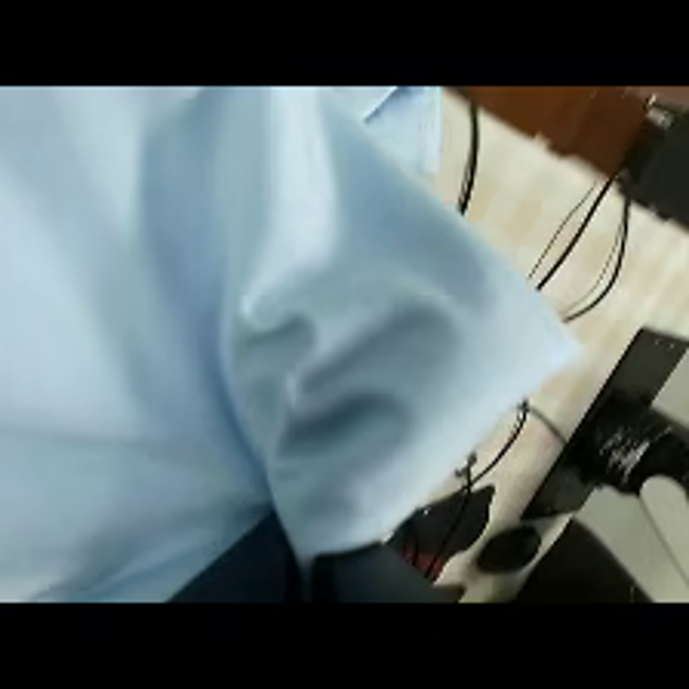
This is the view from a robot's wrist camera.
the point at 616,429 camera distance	0.855 meters.
